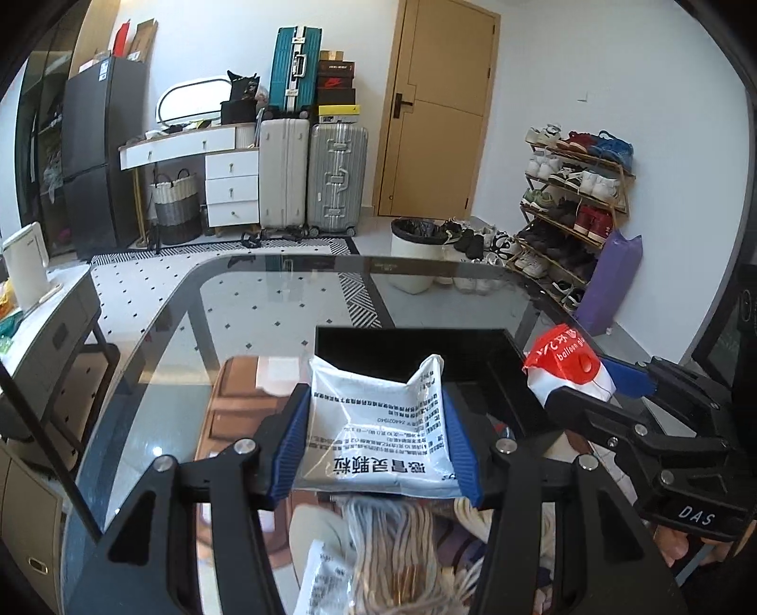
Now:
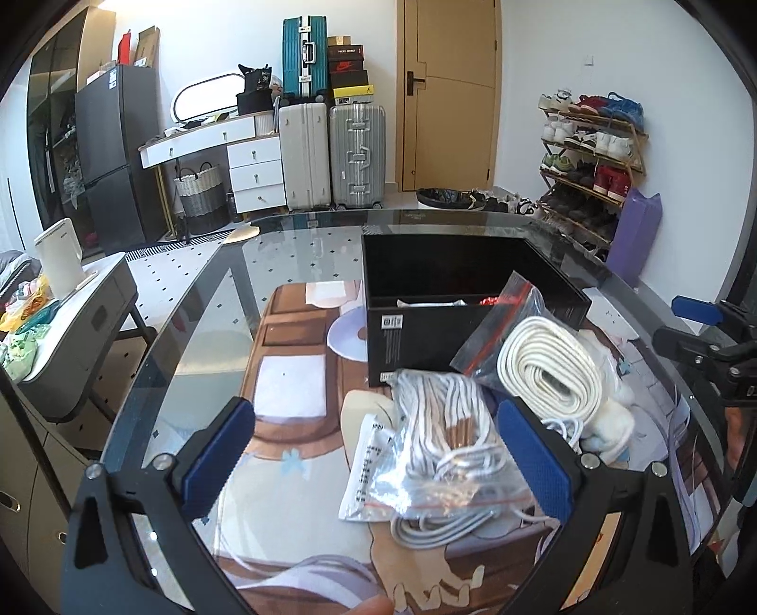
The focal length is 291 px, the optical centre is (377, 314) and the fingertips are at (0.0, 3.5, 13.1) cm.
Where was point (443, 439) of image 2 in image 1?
[387, 591]
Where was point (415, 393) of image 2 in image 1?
[363, 537]
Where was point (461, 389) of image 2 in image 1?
[411, 527]
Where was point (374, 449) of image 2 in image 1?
[322, 578]
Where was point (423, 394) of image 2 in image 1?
[371, 539]
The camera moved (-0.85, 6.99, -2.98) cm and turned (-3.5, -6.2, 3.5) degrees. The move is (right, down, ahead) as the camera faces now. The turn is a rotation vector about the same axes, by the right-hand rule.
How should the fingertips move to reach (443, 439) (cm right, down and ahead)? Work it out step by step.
In image 1: (387, 591)
Lens distortion: too large to triangulate
Depth by eye ≈ 12.8 cm
Right of the camera ≈ 3.2 cm
Down from the camera ≈ 6.0 cm
Offset = (right, down, depth) - fingertips = (3.2, 6.0, 12.8) - (0.0, 3.5, 13.1) = (3.2, 2.5, -0.3) cm
If I closed now, would that point be between the fingertips? no
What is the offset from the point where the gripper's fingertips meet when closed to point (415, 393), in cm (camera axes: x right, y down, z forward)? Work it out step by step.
In image 1: (363, 537)
Lens distortion: too large to triangulate
Depth by eye ≈ 15.9 cm
Right of the camera ≈ 2.2 cm
Down from the camera ≈ 4.5 cm
Offset = (right, down, depth) - fingertips = (2.2, 4.5, 15.9) - (0.0, 3.5, 13.1) = (2.2, 1.0, 2.8) cm
If I closed now, would that point be between the fingertips? no
